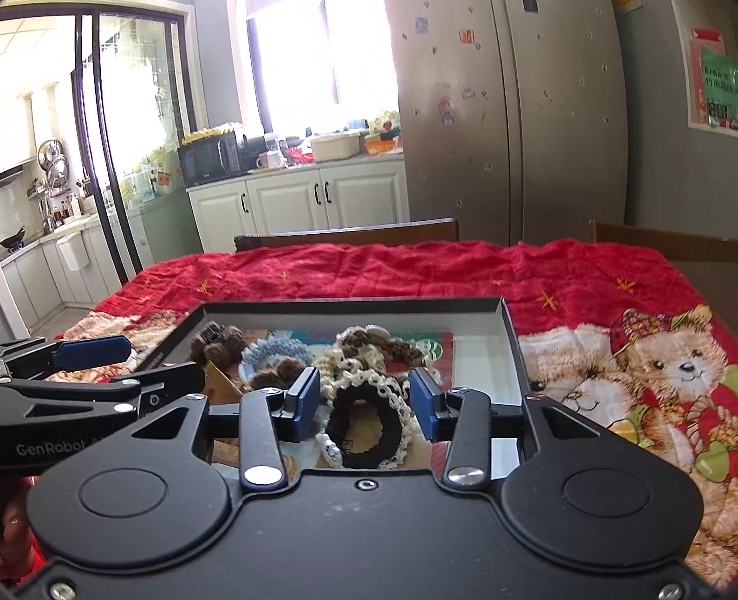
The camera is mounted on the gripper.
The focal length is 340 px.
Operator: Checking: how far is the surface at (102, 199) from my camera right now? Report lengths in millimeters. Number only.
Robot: 1352
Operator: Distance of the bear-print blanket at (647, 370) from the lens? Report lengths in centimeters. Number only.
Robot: 22.3
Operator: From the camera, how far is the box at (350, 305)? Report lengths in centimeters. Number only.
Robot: 32.8
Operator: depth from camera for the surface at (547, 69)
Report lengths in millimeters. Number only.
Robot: 918
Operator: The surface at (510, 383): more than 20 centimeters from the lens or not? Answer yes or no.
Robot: Yes.
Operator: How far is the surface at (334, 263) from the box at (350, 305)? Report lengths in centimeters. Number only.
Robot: 17.8
